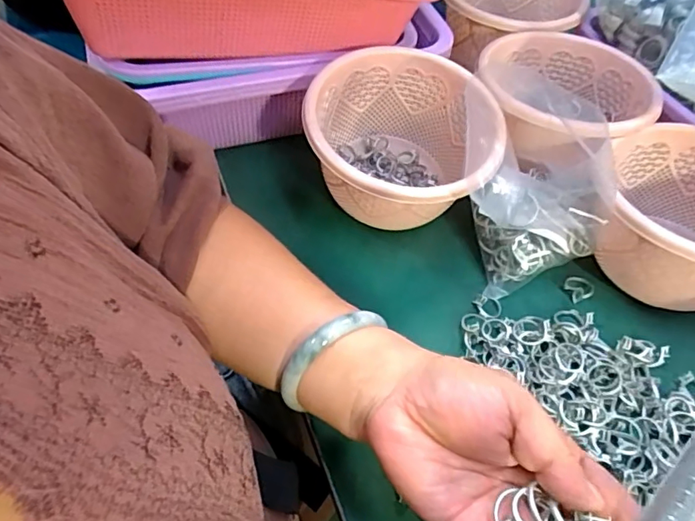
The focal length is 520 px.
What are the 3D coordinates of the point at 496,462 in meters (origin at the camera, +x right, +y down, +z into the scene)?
(0.064, 0.087, 0.223)

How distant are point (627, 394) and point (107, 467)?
1.067ft

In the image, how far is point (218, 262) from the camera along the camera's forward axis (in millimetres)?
287

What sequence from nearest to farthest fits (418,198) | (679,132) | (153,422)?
(153,422), (418,198), (679,132)

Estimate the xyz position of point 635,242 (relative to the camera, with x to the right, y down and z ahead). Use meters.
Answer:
(0.197, -0.013, 0.353)

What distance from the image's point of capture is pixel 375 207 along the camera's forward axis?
381 mm

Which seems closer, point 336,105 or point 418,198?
point 418,198

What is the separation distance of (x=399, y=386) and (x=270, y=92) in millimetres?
266

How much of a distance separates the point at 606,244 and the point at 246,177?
30.0 cm

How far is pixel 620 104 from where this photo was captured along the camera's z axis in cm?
47.4

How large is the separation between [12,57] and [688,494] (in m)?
0.278

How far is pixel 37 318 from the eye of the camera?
16.1 cm

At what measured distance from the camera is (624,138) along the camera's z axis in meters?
0.395

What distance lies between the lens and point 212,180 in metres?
0.297

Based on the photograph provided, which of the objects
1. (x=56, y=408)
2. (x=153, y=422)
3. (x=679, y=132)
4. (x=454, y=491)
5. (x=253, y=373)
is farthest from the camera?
(x=679, y=132)

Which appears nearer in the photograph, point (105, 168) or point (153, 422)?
point (153, 422)

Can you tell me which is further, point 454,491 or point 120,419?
point 454,491

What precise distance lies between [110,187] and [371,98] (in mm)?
262

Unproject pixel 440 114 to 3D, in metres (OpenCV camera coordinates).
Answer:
(0.080, -0.126, 0.446)

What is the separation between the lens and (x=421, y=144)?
472 millimetres

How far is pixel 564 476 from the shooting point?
21.3 cm

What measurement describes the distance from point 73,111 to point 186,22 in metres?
0.180

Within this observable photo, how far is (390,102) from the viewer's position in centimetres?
45.3
